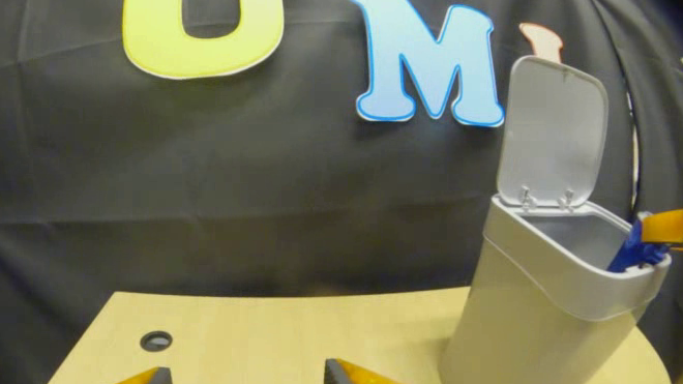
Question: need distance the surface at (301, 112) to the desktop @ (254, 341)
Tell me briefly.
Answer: ~18.7 in

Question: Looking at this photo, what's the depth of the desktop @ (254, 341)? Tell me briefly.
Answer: Depth: 19.4 in.

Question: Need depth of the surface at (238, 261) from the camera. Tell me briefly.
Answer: Maybe 25.4 in.

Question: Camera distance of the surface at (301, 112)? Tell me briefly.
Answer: Approximately 23.9 in.

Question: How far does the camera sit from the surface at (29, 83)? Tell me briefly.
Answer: That's 18.1 in.

